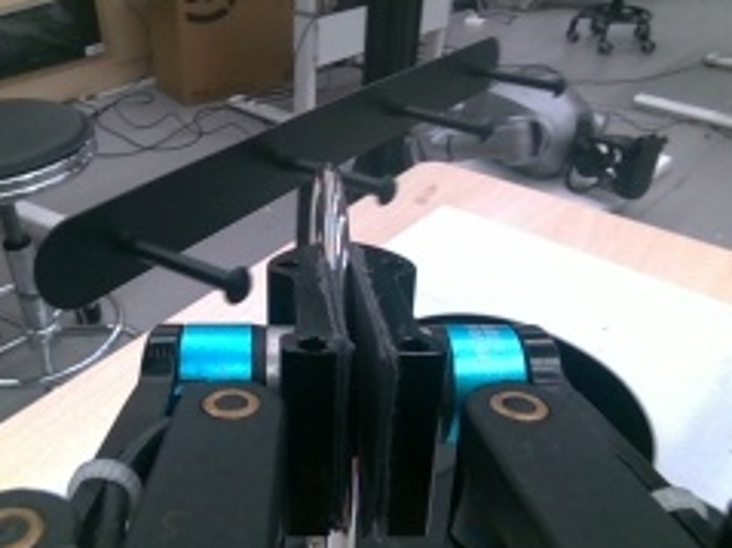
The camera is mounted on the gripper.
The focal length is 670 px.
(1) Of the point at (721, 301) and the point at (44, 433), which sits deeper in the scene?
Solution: It would be the point at (721, 301).
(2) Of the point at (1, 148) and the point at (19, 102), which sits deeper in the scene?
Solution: It would be the point at (19, 102).
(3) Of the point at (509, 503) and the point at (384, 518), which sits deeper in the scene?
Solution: It would be the point at (384, 518).
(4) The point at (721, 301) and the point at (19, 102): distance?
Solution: Around 104.7 cm, point to point.
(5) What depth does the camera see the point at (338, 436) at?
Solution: It's 8.6 cm away.
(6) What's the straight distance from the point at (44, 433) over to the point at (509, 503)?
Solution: It's about 36.0 cm.
